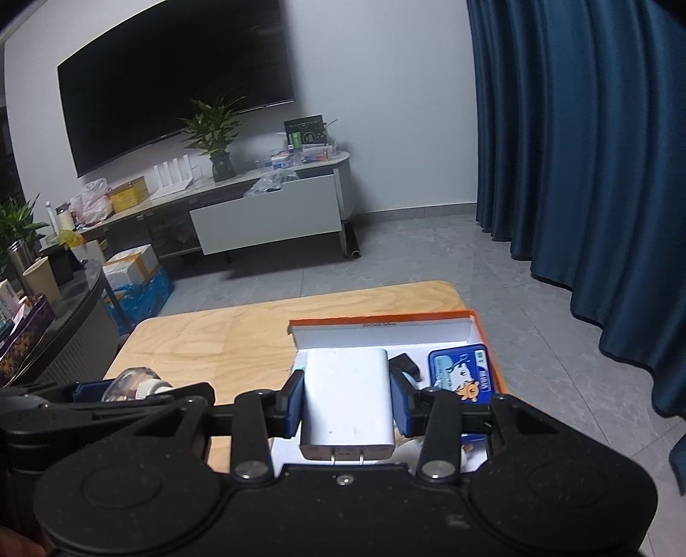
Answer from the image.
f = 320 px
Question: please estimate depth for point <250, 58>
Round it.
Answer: Approximately 1.1 metres.

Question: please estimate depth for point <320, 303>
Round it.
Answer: Approximately 0.5 metres.

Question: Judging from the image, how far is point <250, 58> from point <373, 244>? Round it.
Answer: It comes to 1.1 metres.

